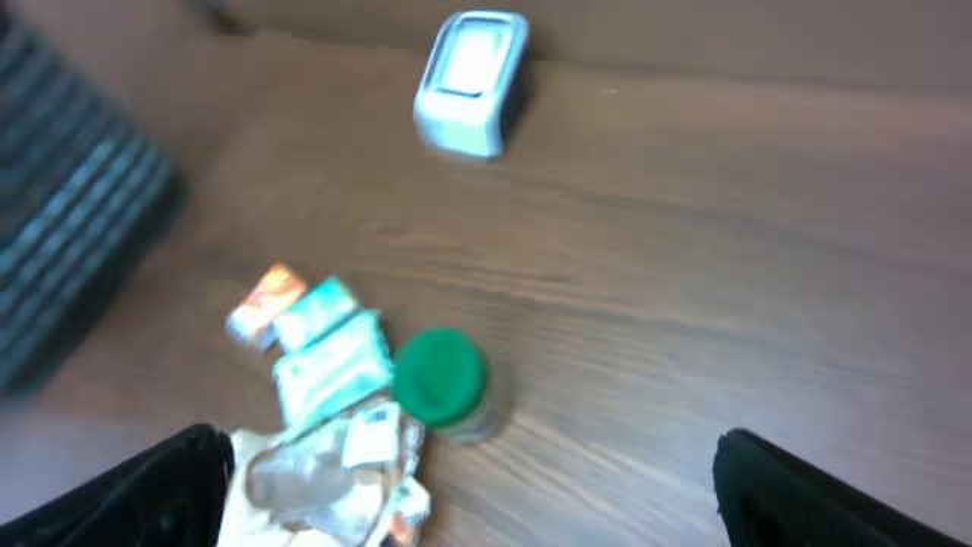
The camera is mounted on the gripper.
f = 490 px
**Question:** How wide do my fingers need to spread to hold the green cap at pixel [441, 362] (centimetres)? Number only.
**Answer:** 6.5

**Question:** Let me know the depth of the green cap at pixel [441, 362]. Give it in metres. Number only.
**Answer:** 0.336

